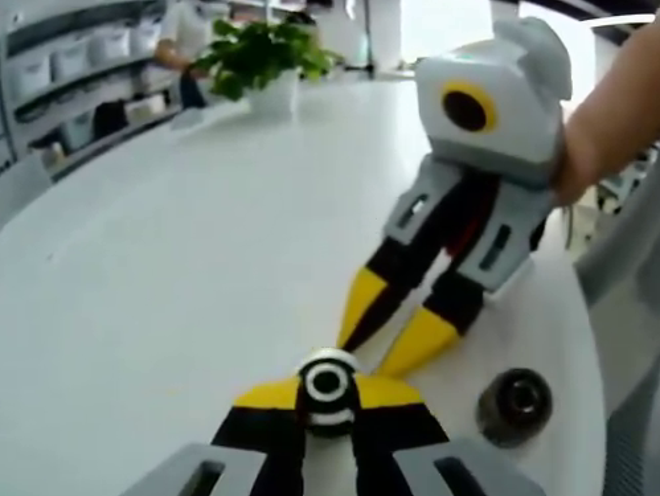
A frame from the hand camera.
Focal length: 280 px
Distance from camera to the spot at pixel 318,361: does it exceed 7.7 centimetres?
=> yep
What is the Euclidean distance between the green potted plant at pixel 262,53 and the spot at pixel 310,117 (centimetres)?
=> 20.7 centimetres
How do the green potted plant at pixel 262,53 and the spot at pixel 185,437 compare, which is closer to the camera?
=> the spot at pixel 185,437
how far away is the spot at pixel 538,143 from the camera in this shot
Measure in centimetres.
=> 9.0 centimetres
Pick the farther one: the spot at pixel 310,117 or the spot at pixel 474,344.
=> the spot at pixel 310,117
